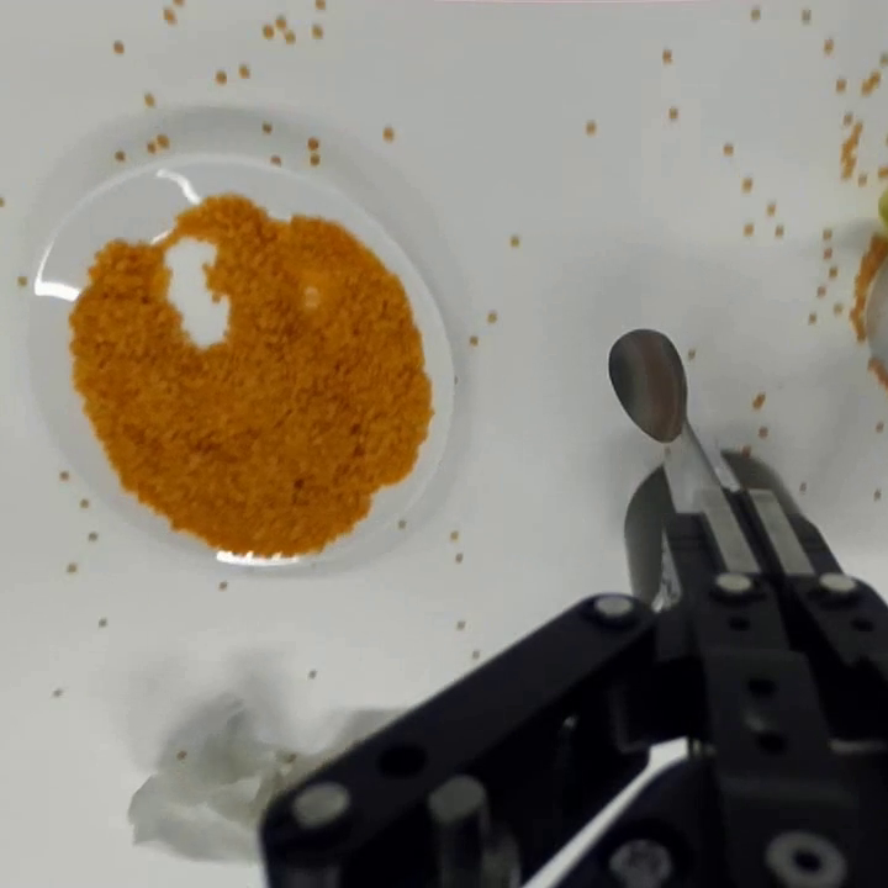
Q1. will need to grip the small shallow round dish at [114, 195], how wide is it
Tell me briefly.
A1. 18.5 centimetres or so.

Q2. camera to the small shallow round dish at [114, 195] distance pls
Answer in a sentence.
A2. The small shallow round dish at [114, 195] sits about 35.2 centimetres away.

